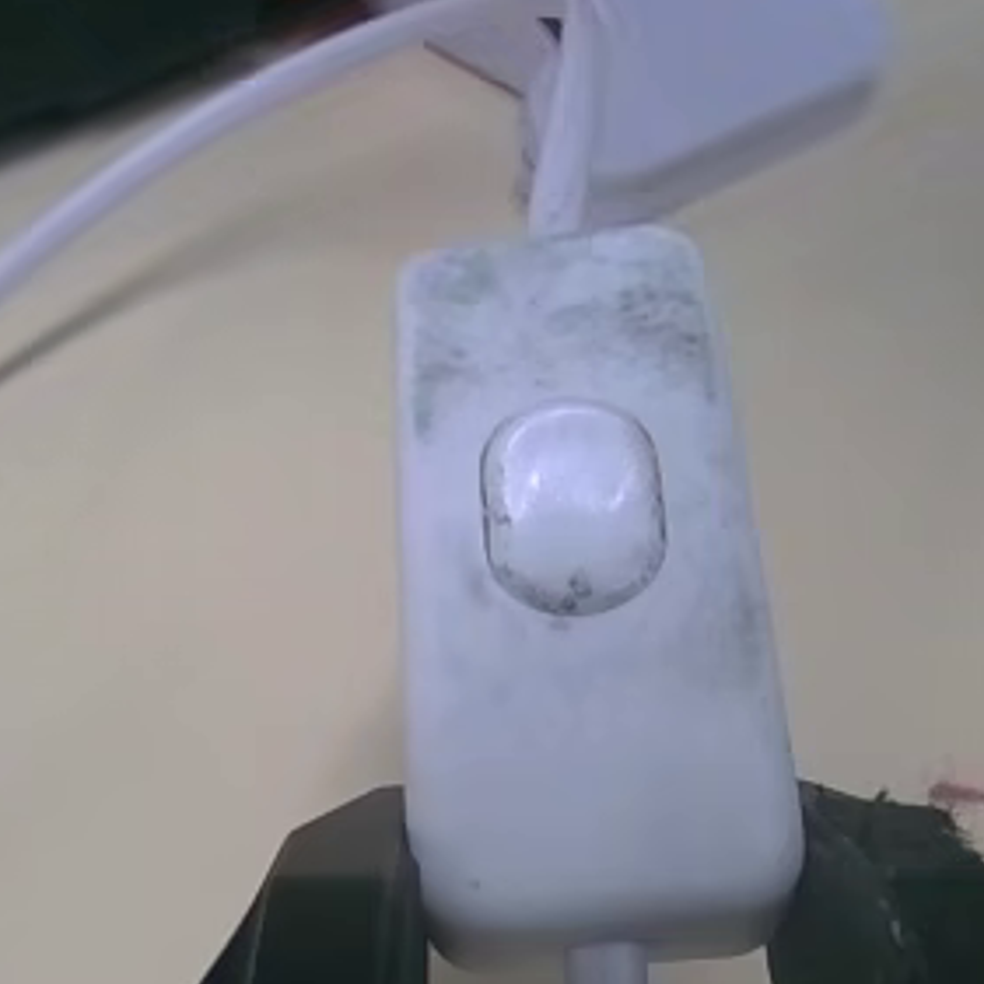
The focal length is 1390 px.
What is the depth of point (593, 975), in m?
0.085
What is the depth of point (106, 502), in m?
0.201
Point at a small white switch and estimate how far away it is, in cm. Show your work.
Location: (583, 593)
Opposite edges: (486, 515), (661, 503)
Size in the image = sqrt((661 - 486)**2 + (515 - 503)**2) = 175 px
True size ~ 1.1 cm
Distance from the camera = focal length * true size / size in the image = 1390 * 1.1 / 175 = 8.7 cm
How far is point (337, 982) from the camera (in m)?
0.071
